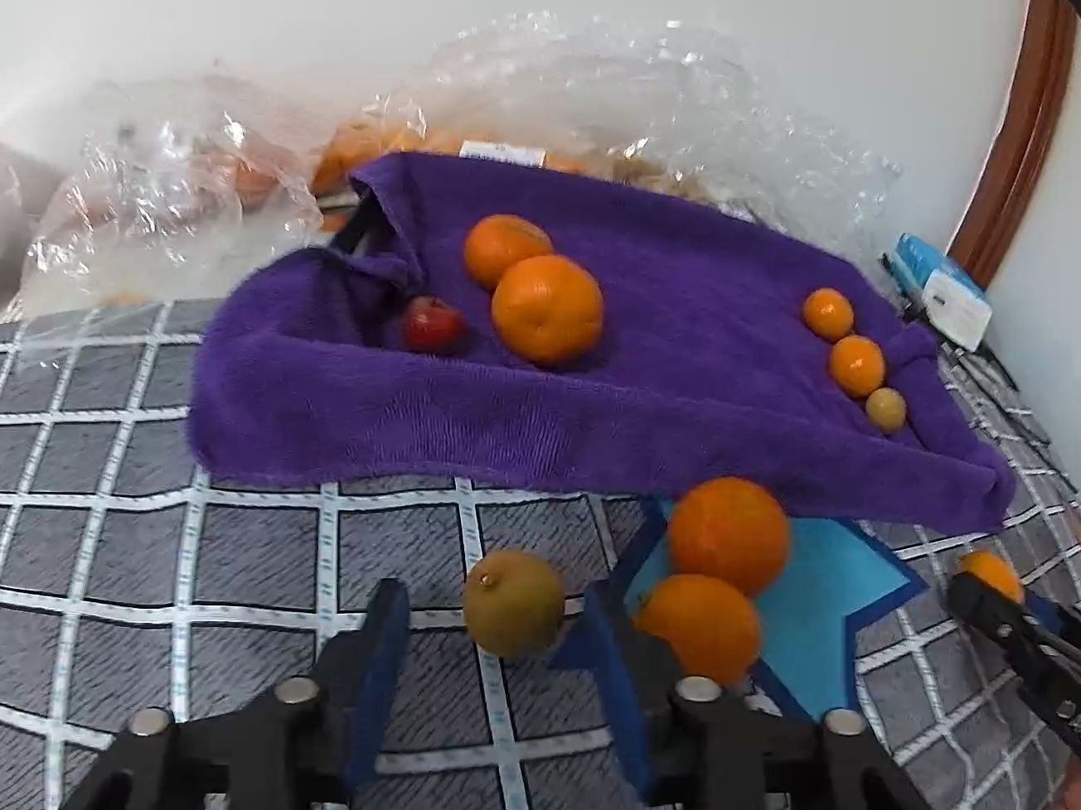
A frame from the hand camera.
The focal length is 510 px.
If a fog effect that thickens with distance were added to this image, which of the small red fruit at (x=432, y=327) or the small brown-green fruit at (x=515, y=592) would look more washed out? the small red fruit
If pixel size alone were used to judge real size, would that method overestimate or underestimate the small brown-green fruit at (x=515, y=592) relative to the small red fruit at (x=432, y=327)? overestimate
Assuming grippers parked at each side edge of the image and the closer one picks things up, will the left gripper pick up the purple towel at (x=704, y=379)? no
